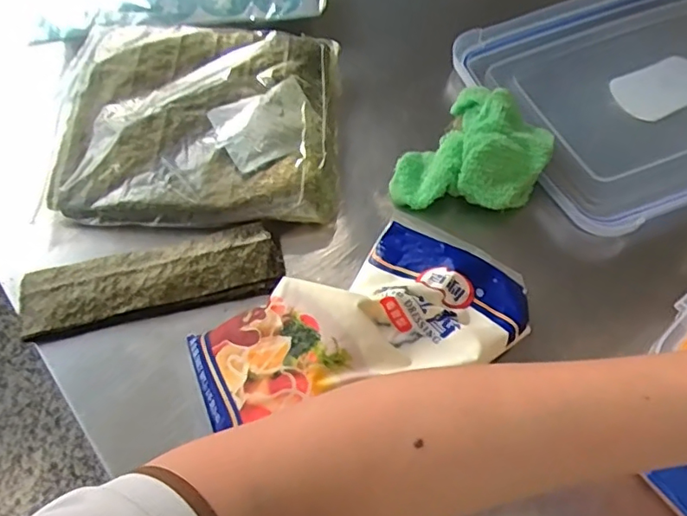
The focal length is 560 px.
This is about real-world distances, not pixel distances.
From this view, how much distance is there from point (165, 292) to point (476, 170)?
0.257 metres

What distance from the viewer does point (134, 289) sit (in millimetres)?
426

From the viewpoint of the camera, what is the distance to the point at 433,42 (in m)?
0.655

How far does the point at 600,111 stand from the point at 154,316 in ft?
1.434

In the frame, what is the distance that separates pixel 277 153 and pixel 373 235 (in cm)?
10.5

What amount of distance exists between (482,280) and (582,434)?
20.1cm

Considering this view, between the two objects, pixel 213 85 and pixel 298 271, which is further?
pixel 213 85

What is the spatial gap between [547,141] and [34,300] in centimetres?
42.5

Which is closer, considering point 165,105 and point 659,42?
point 165,105

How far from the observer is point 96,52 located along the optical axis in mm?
518

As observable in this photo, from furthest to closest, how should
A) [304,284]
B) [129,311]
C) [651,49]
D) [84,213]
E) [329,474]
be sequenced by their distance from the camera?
[651,49]
[84,213]
[129,311]
[304,284]
[329,474]

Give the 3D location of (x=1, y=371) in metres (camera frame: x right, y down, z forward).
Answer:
(-0.860, 0.286, 1.404)

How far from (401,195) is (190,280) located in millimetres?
180

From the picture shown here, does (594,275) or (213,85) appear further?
(213,85)

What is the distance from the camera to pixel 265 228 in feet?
1.459

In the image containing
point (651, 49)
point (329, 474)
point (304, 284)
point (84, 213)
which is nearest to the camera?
point (329, 474)

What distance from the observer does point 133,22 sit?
0.546m

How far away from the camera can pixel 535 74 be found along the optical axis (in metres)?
0.539

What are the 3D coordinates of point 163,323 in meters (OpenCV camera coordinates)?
(-0.135, 0.049, 0.417)

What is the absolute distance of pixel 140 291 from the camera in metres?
0.424

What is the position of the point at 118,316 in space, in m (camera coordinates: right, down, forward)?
(-0.171, 0.044, 0.424)

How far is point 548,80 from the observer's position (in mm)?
536

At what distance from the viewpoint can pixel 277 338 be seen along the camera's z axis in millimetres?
347
